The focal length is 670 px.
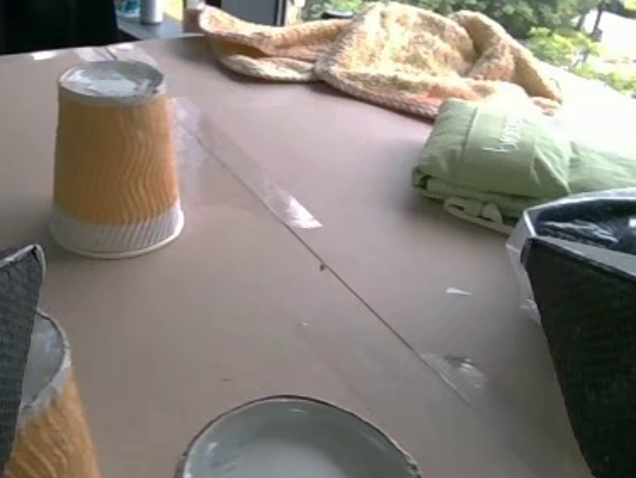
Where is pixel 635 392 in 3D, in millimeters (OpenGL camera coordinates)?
(35, -17, -82)

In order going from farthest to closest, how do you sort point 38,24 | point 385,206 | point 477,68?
point 38,24 → point 477,68 → point 385,206

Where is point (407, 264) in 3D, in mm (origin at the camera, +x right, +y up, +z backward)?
(47, -13, -377)

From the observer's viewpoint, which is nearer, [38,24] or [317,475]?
[317,475]

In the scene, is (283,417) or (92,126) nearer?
(283,417)

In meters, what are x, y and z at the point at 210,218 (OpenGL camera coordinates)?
(-0.064, 0.012, -0.390)

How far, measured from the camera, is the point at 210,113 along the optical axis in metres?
0.529

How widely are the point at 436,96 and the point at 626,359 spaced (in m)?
0.524

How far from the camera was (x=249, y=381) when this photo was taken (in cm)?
28.6

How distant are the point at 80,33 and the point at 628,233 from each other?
0.756 meters

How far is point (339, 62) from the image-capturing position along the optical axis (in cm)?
60.5

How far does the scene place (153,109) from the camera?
31.7 cm

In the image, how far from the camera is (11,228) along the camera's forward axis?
35.5 centimetres

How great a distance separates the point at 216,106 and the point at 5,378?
478 mm

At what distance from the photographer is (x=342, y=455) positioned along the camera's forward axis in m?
0.150

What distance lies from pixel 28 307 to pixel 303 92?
0.516 metres

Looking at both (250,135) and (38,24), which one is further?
(38,24)

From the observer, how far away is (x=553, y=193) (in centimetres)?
41.1

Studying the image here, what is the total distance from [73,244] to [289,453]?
0.235 m

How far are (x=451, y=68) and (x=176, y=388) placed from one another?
18.03 inches

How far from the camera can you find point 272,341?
12.19 inches

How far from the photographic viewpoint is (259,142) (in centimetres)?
48.9

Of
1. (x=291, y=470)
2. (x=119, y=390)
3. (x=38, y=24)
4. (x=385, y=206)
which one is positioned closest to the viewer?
(x=291, y=470)
